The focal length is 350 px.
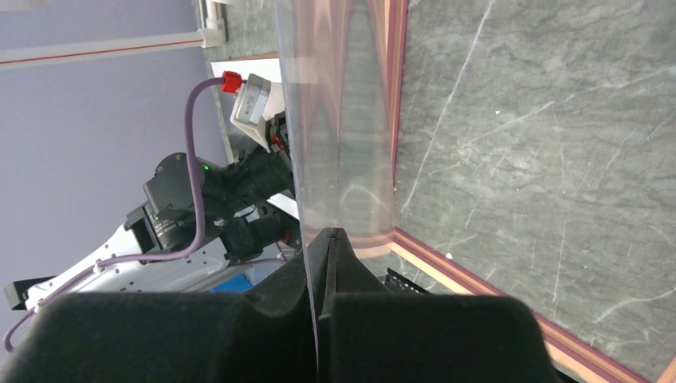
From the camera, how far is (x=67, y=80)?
2.201 feet

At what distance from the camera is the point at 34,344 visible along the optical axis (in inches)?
1.19

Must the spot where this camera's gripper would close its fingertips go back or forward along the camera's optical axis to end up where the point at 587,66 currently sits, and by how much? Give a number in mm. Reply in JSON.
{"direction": "forward", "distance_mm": 97}

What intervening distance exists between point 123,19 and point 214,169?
570mm

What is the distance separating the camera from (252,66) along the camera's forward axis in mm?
625

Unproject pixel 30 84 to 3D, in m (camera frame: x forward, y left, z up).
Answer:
(0.638, 0.585, 0.195)

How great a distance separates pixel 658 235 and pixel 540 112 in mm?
122

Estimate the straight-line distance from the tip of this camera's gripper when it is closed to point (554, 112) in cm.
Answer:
22.7

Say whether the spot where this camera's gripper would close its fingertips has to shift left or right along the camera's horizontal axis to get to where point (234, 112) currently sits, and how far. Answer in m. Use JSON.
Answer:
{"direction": "left", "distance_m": 0.104}

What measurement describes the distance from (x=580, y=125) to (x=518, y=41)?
82 mm

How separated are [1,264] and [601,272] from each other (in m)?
0.99

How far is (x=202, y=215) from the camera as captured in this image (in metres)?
0.35

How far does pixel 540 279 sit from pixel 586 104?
0.553 ft

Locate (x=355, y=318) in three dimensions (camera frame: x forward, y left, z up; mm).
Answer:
(32, -1, -12)

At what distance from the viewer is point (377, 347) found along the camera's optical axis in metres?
0.03

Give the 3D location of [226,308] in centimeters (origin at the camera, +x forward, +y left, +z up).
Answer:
(3.3, 1.1, -1.1)

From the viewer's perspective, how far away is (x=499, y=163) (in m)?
0.32

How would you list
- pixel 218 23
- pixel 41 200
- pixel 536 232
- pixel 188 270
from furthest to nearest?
1. pixel 41 200
2. pixel 218 23
3. pixel 188 270
4. pixel 536 232

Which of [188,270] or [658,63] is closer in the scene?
[658,63]

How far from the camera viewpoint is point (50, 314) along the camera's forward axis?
1.26 inches

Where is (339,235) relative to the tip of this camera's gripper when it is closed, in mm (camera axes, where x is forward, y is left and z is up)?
(-20, -4, 2)

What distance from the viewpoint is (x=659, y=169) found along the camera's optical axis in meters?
0.23

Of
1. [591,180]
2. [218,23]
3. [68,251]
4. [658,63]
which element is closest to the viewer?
[658,63]

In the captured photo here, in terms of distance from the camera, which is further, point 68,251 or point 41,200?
point 68,251

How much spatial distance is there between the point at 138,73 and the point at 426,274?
724 mm

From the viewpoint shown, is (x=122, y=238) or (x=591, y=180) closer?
(x=591, y=180)

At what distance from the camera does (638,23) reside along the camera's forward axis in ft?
0.72
